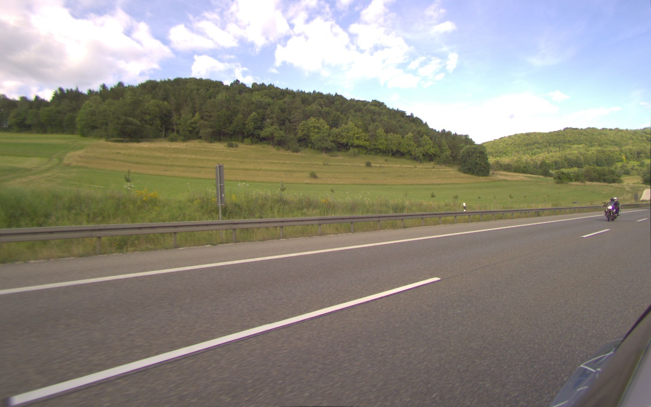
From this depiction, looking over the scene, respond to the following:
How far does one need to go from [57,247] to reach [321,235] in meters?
8.81

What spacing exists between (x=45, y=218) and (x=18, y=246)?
11.1ft

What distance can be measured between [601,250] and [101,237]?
14.5 metres

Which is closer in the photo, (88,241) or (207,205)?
(88,241)

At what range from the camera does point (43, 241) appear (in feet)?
29.2

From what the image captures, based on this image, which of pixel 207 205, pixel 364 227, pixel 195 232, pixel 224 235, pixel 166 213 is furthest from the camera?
pixel 364 227

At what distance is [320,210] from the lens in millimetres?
20530

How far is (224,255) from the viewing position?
8.62 m

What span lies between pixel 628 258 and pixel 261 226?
1077 centimetres

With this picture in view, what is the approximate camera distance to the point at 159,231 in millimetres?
10028

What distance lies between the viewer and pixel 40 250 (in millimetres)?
8818

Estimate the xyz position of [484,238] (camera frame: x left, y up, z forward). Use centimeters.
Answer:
(-628, -145, 1292)

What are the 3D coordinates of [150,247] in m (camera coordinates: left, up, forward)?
(4.97, -1.35, 9.82)

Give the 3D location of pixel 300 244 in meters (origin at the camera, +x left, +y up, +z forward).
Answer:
(0.65, -1.40, 10.91)

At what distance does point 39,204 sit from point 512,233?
1871 centimetres

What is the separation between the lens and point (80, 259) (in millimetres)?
7982

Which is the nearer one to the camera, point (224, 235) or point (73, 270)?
point (73, 270)

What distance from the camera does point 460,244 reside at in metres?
11.3

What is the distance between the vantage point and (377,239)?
40.1 feet

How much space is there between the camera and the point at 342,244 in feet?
36.5

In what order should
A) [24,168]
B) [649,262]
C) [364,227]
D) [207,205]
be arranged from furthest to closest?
[24,168]
[364,227]
[207,205]
[649,262]

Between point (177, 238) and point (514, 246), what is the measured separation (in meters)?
11.6

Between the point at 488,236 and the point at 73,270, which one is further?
the point at 488,236
